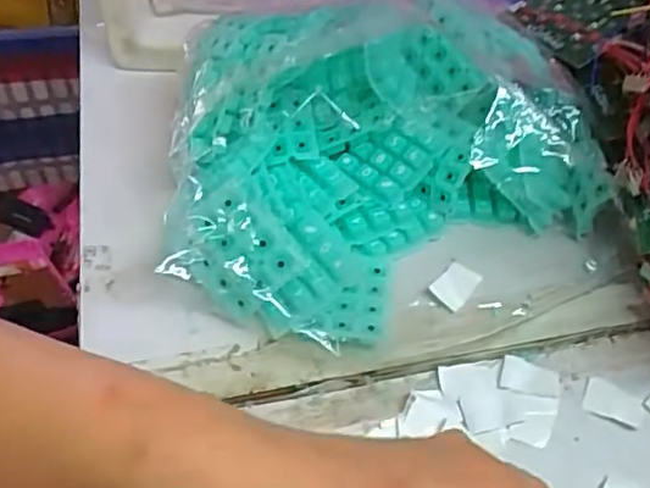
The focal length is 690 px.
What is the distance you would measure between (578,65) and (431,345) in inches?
7.72

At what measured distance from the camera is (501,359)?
1.184 ft

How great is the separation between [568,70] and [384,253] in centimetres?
15.6

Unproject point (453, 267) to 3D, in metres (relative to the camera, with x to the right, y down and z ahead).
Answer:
(0.073, 0.014, 0.390)

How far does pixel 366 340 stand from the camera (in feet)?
1.152

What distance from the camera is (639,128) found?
0.373 m

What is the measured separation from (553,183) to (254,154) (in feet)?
0.572

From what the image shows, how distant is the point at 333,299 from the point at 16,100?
848mm

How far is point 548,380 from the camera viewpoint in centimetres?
35.6

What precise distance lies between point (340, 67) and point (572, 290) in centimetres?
18.3

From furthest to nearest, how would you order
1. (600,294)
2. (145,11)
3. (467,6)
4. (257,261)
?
(145,11) → (467,6) → (600,294) → (257,261)

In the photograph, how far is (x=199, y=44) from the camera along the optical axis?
412mm

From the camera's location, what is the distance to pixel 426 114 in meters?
0.418

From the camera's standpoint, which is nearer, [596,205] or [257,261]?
[257,261]

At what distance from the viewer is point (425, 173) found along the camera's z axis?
40.8 cm

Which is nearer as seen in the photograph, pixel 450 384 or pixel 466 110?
pixel 450 384

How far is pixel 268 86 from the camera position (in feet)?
1.261

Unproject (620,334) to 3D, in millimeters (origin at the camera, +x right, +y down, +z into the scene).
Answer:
(163, 50, 375)

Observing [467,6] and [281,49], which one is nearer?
[281,49]

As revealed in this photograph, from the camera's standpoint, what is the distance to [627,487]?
0.321 m

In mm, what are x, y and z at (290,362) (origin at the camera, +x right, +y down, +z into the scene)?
(-17, 61, 350)

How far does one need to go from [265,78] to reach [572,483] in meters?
0.260

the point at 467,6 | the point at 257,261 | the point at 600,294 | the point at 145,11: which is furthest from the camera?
the point at 145,11
